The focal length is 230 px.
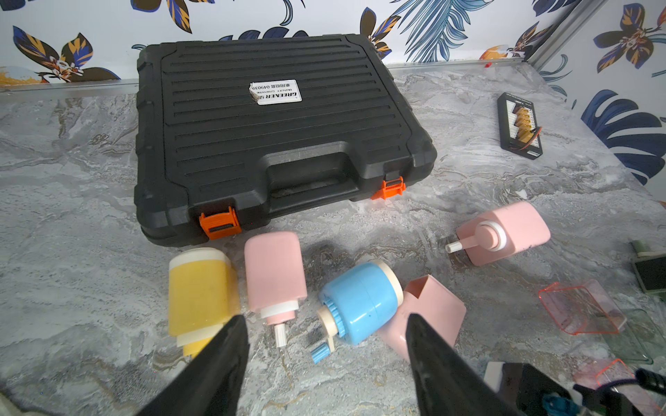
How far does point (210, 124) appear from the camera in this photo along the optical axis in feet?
0.910

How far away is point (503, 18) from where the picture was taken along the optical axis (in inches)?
21.09

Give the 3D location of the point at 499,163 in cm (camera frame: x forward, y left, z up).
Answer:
(43.1, -31.7, 5.8)

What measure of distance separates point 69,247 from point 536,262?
2.024 ft

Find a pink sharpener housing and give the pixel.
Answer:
[428, 313]

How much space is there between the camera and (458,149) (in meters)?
0.431

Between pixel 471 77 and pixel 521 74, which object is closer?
pixel 471 77

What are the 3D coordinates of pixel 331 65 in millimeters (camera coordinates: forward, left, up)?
(362, -4, 192)

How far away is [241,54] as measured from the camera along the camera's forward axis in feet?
1.120

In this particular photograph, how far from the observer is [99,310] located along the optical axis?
0.246 metres

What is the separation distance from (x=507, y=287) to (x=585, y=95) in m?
0.580

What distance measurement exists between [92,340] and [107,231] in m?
0.110

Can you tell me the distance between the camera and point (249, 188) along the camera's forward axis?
24.8cm

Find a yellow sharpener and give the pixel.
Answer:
(201,292)

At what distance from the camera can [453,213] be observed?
36.7 centimetres

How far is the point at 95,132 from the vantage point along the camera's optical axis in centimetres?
33.5

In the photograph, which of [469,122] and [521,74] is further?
[521,74]

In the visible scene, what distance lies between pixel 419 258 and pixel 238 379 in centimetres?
28.8

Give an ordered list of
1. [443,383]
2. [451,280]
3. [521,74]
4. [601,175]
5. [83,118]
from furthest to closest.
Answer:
[521,74], [601,175], [83,118], [451,280], [443,383]
